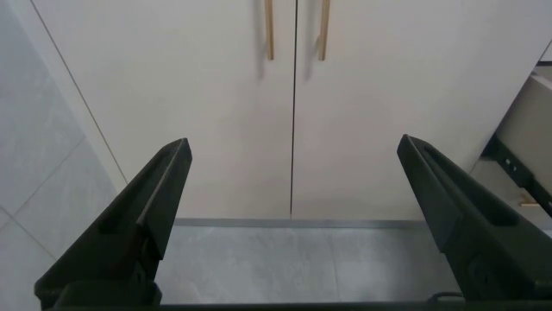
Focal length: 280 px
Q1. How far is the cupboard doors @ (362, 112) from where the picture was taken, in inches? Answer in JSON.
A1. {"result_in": 21.2}

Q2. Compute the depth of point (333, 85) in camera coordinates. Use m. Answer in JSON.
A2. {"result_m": 0.500}

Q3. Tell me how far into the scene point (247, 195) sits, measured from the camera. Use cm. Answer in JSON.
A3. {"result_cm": 70.7}

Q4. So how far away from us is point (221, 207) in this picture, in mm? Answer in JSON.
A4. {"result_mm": 741}

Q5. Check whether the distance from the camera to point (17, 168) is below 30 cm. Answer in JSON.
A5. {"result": false}

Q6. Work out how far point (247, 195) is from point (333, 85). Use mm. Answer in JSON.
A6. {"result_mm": 352}

